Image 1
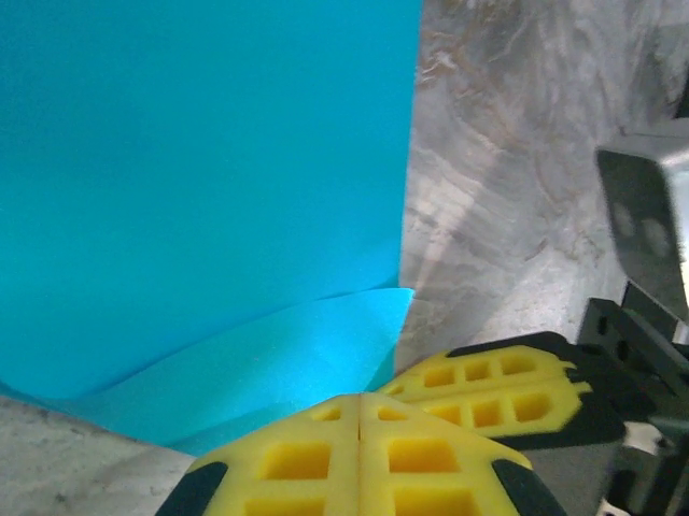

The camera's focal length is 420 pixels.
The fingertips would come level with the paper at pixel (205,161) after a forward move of 1.4 cm.
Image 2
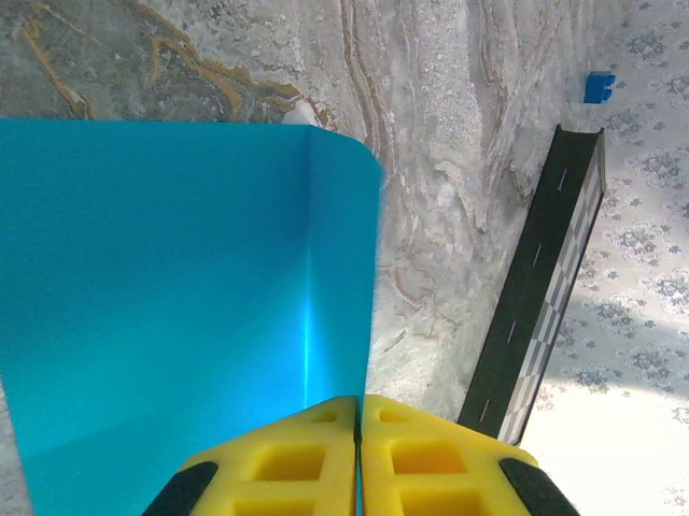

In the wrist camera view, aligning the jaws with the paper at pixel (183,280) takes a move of 4.8 cm to the left and 1.6 cm up.
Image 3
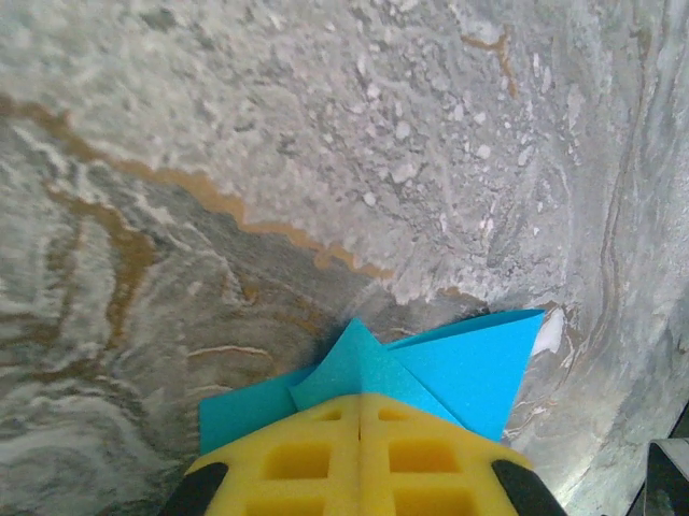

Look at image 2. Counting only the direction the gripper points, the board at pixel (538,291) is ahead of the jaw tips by 28.8 cm.
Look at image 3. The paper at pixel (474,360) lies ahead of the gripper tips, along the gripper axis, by 2.0 cm.
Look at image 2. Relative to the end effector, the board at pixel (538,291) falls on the right.
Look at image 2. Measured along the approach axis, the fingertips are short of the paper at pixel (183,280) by 3.4 cm.
